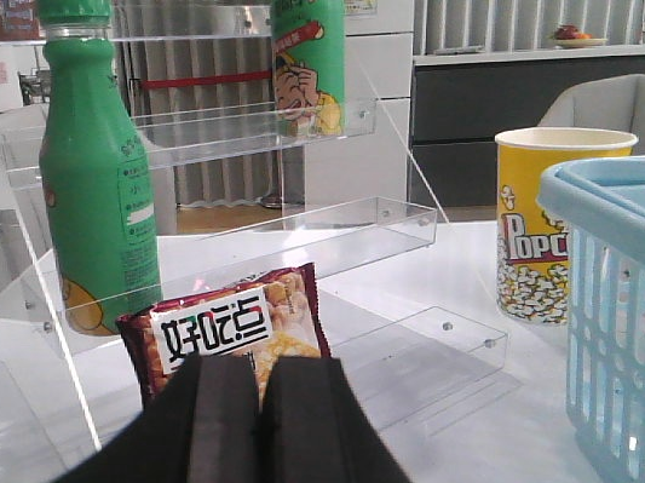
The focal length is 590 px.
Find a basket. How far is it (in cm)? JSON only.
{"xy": [599, 196], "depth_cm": 32.4}
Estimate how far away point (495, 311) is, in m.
0.628
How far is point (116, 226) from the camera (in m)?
0.363
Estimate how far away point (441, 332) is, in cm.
59.0
